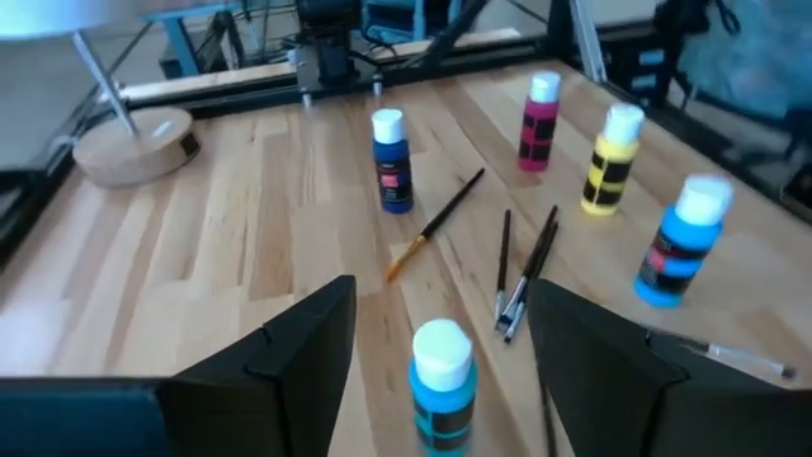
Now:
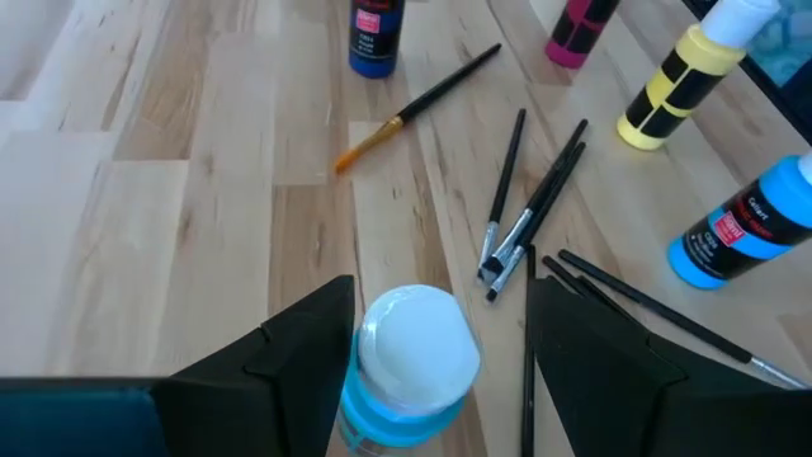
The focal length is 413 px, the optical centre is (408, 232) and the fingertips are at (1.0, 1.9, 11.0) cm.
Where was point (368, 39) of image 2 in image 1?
[392, 191]
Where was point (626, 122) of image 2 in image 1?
[585, 200]
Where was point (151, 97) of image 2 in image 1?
[263, 258]
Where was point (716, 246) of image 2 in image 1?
[655, 274]
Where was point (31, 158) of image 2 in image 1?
[202, 311]
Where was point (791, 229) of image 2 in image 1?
[689, 251]
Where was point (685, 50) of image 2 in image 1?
[599, 149]
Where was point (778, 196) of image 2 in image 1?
[671, 232]
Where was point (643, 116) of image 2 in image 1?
[593, 194]
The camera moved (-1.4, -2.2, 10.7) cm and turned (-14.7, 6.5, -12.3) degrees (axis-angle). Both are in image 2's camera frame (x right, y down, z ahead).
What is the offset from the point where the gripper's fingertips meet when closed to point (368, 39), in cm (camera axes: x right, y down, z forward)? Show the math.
Match in image 1: (392, 191)
Lens distortion: small
Without the rotation = (392, 191) rotated by (14.7, -6.5, 12.3) degrees = (364, 70)
Parallax in y = 70 − 39 = 31 px
Pixels from centre = 70 − 232 = -162 px
Depth = (focal length × move down − pixels from centre × move ahead) / parallax = (413 × (-2.2) − (-162) × 10.7) / 31 = (-908.6 − (-1733.4)) / 31 = 824.8 / 31 = 26.6 cm
Right of the camera = (x − centre x) × depth / focal length = (368 − 408) × 26.6 / 413 = -2.6 cm
Down from the camera = (y − centre y) × depth / focal length = (39 − 232) × 26.6 / 413 = -12.4 cm
Offset = (right, down, depth) − fingertips = (-2.6, -12.4, 26.6) − (1.0, 1.9, 11.0) = (-3.6, -14.3, 15.6) cm
Would closing now pinch that exact spot? no
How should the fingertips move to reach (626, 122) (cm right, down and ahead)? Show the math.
Match in image 1: (585, 200)
Lens distortion: small
Without the rotation = (585, 200) rotated by (14.7, -6.5, 12.3) degrees = (552, 128)
Parallax in x = 552 − 626 = -74 px
Pixels from centre = 552 − 408 = 144 px
Depth = (focal length × move right − pixels from centre × move ahead) / parallax = (413 × (-1.4) − 144 × 10.7) / (-74) = (-578.2 − 1540.8) / (-74) = -2119 / (-74) = 28.6 cm
Right of the camera = (x − centre x) × depth / focal length = (626 − 408) × 28.6 / 413 = 15.1 cm
Down from the camera = (y − centre y) × depth / focal length = (122 − 232) × 28.6 / 413 = -7.6 cm
Offset = (right, down, depth) − fingertips = (15.1, -7.6, 28.6) − (1.0, 1.9, 11.0) = (14.1, -9.5, 17.6) cm
Would closing now pinch that exact spot? no
